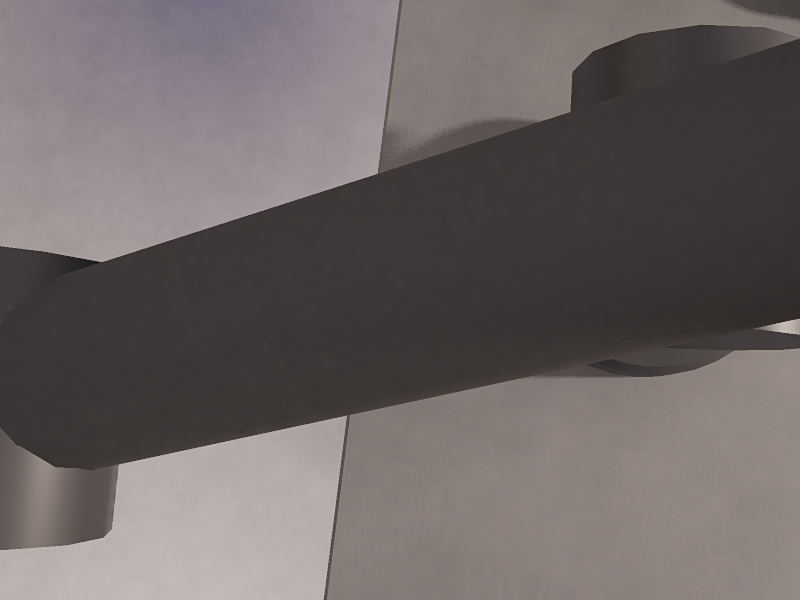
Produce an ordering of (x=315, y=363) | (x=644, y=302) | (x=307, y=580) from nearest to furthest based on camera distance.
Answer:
(x=644, y=302) → (x=315, y=363) → (x=307, y=580)

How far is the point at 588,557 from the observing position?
45.4cm

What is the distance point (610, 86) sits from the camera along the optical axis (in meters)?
0.34

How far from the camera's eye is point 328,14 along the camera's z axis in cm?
138.9

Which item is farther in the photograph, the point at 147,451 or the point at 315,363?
the point at 147,451

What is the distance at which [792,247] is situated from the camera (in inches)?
8.96

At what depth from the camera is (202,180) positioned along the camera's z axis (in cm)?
136.9

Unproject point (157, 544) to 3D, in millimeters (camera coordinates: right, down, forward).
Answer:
(-362, 365, 1303)

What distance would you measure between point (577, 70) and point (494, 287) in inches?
6.14

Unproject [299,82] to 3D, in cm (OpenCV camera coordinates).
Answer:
(-15.9, -34.3, 137.8)

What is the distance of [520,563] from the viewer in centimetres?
45.6

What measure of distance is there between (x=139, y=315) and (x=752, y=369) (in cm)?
32.1

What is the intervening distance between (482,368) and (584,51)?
0.919ft

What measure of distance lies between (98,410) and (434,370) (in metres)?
0.12

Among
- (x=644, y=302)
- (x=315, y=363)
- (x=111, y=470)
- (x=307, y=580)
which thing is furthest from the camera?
(x=307, y=580)

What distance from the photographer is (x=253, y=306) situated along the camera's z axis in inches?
11.04

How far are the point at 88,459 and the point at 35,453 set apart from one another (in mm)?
20

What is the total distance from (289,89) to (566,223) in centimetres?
119.6

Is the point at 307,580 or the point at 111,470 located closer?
the point at 111,470

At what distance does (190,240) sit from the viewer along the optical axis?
1.018ft

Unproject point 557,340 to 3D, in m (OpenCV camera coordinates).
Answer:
(0.047, 0.012, 0.259)

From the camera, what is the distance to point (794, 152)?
0.22 metres

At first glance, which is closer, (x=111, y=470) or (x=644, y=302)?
(x=644, y=302)
